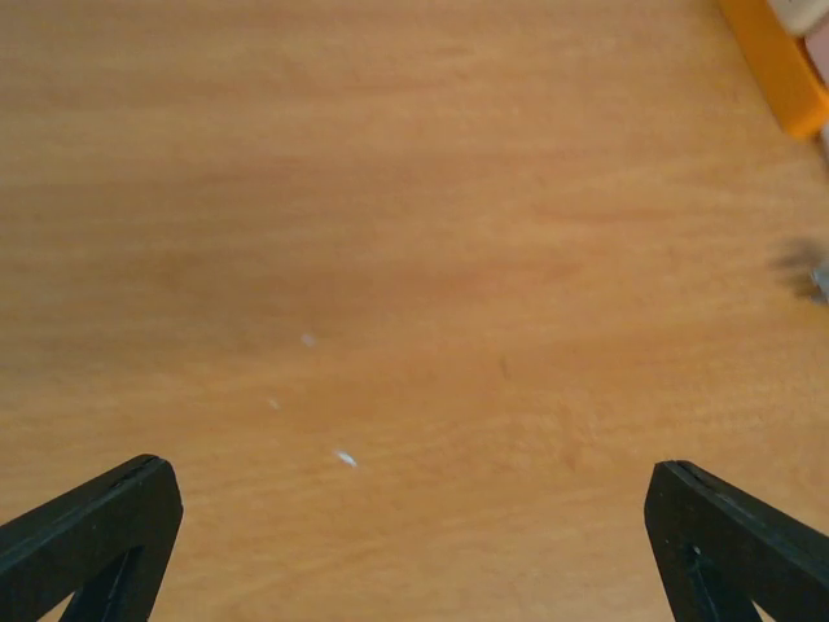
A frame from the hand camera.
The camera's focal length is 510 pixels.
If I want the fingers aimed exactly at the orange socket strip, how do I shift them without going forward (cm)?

Jog 24.6 centimetres to the right and 5.8 centimetres up.

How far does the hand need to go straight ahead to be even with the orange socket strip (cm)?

Something like 29.3 centimetres.

